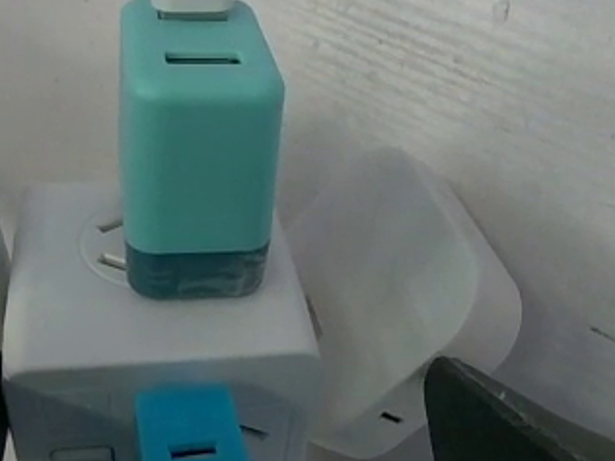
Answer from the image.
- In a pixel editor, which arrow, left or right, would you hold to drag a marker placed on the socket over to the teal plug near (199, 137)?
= right
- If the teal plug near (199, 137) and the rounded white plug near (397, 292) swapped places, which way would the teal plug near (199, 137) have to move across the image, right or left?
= right
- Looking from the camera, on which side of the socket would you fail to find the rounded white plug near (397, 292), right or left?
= left
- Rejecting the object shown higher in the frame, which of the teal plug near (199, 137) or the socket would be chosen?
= the socket
